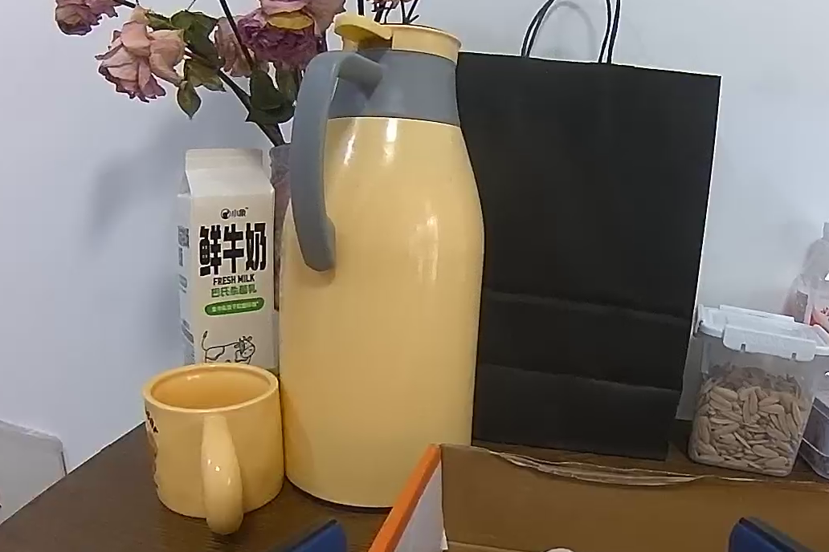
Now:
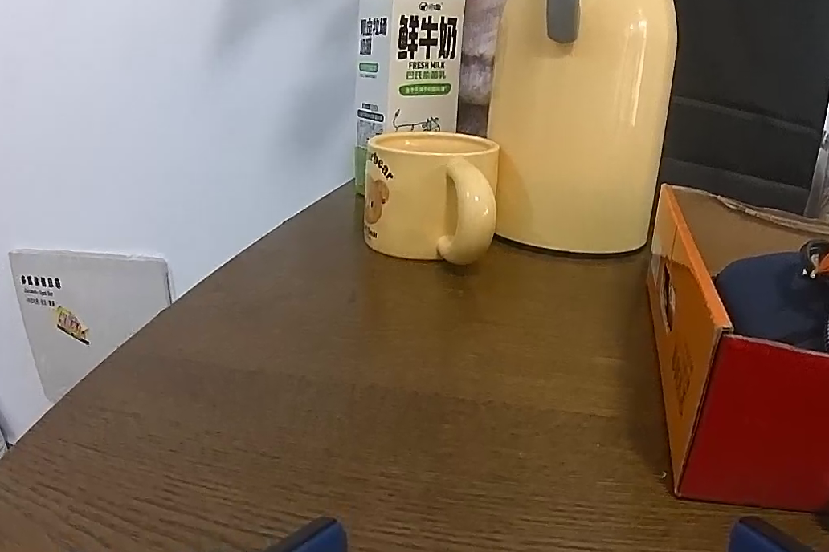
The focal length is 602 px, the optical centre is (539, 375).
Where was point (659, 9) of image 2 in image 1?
[455, 207]
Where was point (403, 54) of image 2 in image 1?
[206, 269]
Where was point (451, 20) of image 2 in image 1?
[259, 226]
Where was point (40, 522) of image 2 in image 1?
out of view
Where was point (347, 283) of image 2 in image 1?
[114, 547]
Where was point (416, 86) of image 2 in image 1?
[223, 303]
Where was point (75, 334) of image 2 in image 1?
out of view
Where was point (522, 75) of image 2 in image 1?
[294, 304]
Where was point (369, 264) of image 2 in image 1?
[146, 520]
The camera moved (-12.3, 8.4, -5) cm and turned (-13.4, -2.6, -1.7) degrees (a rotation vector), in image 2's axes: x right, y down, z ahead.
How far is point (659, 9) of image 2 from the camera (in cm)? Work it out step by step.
Same point in image 1: (455, 207)
Lens distortion: too large to triangulate
Estimated depth ≈ 37.4 cm
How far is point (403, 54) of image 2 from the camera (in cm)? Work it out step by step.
Same point in image 1: (206, 269)
Lens distortion: too large to triangulate
Estimated depth ≈ 44.2 cm
